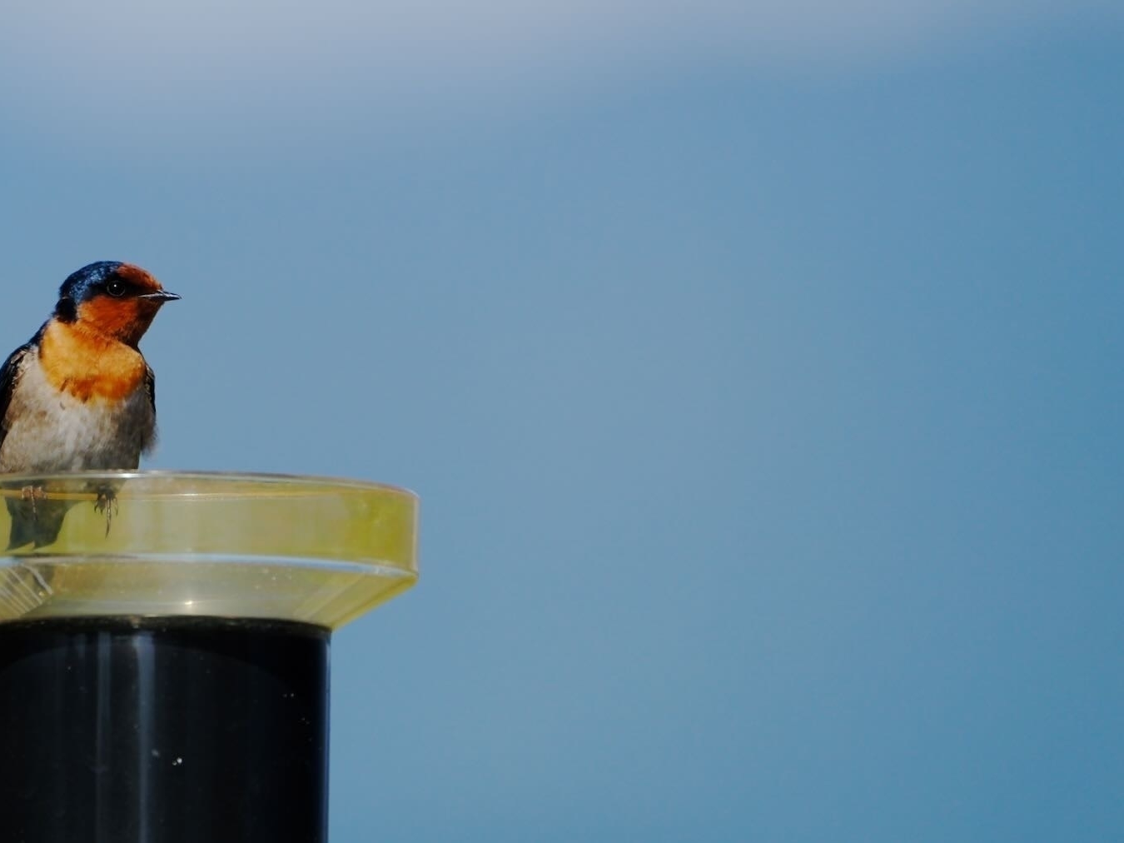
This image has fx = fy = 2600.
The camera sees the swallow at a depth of 69.3 cm.
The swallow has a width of 4.4 cm.
